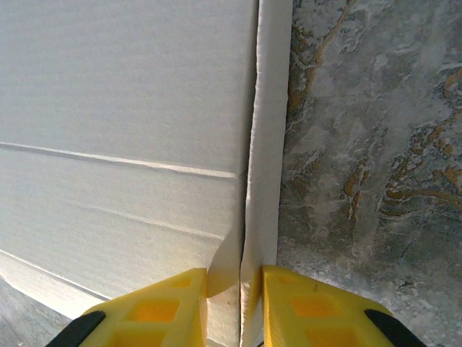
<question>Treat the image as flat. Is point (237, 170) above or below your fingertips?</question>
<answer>above</answer>
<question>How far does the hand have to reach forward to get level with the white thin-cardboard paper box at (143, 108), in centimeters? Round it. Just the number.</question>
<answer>3</answer>
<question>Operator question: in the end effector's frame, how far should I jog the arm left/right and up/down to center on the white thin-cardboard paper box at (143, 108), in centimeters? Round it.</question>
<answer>left 3, up 5</answer>
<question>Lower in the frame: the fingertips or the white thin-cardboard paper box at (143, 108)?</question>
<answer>the fingertips</answer>
